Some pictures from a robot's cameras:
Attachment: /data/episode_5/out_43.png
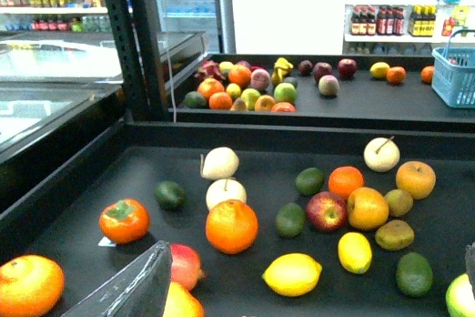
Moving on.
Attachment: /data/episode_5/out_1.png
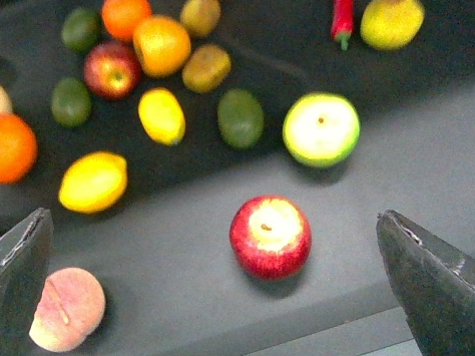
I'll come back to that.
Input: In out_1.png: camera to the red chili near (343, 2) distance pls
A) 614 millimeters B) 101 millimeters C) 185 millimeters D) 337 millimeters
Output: A
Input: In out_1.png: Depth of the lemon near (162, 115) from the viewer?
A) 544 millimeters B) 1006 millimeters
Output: A
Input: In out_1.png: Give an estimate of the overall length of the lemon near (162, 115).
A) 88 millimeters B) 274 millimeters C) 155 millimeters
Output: A
